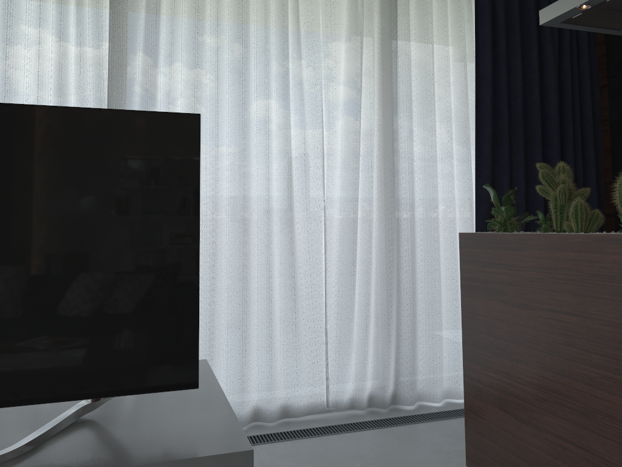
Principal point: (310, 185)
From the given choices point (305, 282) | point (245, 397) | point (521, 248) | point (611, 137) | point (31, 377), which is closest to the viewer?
point (31, 377)

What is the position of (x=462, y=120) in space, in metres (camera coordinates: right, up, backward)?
(0.90, 0.38, -3.18)

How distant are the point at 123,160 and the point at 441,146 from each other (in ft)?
7.31

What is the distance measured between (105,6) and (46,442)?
209 cm

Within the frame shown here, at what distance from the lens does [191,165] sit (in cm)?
139

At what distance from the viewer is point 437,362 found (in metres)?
3.00

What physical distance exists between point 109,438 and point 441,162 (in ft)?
7.89

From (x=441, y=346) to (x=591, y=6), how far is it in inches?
75.2

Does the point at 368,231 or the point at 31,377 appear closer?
the point at 31,377

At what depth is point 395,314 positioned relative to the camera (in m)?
2.99

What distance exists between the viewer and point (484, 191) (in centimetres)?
314

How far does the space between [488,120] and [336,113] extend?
929mm

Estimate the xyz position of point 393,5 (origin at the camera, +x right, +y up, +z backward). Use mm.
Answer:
(473, 1036, -3084)

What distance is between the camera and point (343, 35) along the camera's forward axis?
10.0 feet

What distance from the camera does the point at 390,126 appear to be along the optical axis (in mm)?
3027

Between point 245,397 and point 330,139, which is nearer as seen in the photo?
point 245,397

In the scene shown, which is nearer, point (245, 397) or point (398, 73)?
point (245, 397)

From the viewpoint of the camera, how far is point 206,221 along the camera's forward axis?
107 inches

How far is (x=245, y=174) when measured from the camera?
274 cm

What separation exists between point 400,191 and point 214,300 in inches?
47.3

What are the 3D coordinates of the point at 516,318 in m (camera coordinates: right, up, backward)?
(0.75, -0.48, -1.95)

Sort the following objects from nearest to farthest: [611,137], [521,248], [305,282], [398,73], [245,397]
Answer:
[521,248] → [245,397] → [305,282] → [398,73] → [611,137]

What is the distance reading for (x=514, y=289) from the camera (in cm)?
196
